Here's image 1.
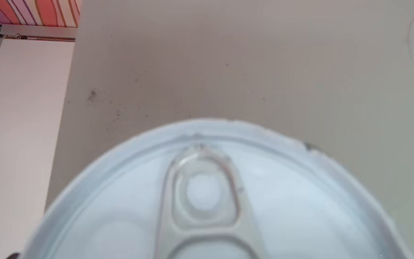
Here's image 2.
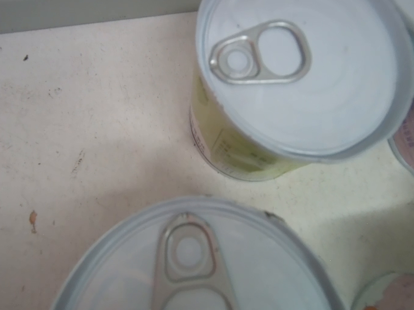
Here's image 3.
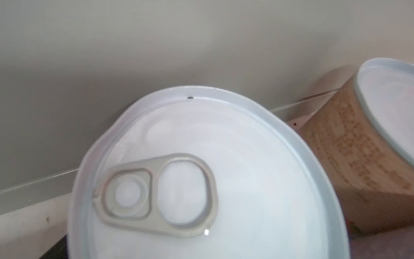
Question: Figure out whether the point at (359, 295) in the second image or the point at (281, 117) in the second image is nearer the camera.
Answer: point at (281, 117) in the second image

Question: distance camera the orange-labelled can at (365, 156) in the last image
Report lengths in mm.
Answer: 100

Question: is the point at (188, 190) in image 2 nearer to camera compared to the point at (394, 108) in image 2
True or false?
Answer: False

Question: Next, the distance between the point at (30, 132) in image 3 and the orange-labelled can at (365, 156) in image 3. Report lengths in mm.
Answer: 135

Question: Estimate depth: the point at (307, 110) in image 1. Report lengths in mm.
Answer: 137

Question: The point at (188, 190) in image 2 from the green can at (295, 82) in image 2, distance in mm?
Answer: 74

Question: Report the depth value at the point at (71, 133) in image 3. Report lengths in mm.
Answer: 76

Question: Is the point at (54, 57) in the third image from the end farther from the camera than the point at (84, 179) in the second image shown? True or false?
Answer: True

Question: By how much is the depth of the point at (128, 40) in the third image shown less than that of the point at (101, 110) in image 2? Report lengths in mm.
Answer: 61

